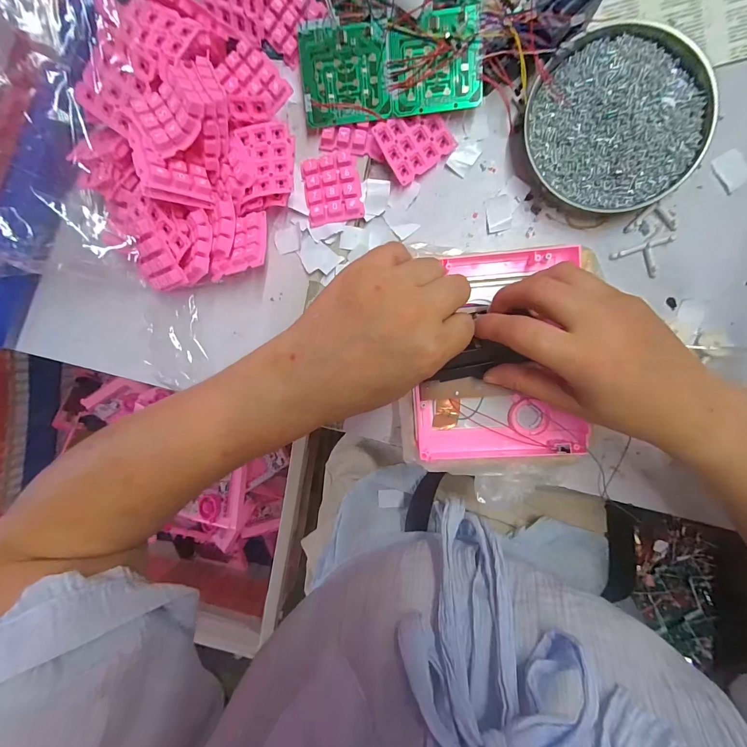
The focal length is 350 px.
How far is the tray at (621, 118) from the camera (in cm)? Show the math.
Endpoints: (523, 115), (718, 115)
True size ≈ 15.5 cm
Apparent size = 718 - 523 = 195 px
Depth = focal length × true size / apparent size = 350 × 15.5 / 195 = 27.8 cm
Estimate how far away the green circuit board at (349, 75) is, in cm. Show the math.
Endpoints: (325, 20), (325, 127)
True size ≈ 8.7 cm
Apparent size = 127 - 20 = 107 px
Depth = focal length × true size / apparent size = 350 × 8.7 / 107 = 28.5 cm
